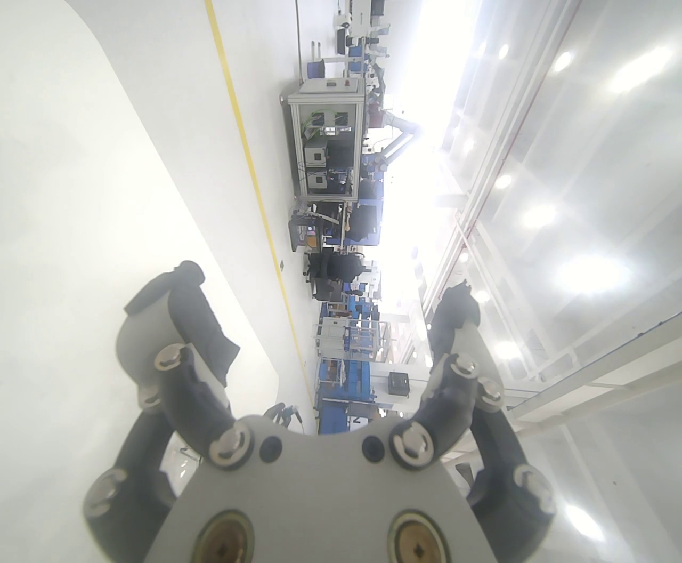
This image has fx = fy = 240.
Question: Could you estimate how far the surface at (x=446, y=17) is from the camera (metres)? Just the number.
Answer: 5.24

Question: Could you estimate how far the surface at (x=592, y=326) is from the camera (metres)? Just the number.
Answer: 3.91

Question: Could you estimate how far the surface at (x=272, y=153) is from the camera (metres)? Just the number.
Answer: 2.46

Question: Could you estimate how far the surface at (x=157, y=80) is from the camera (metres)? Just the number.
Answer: 1.09

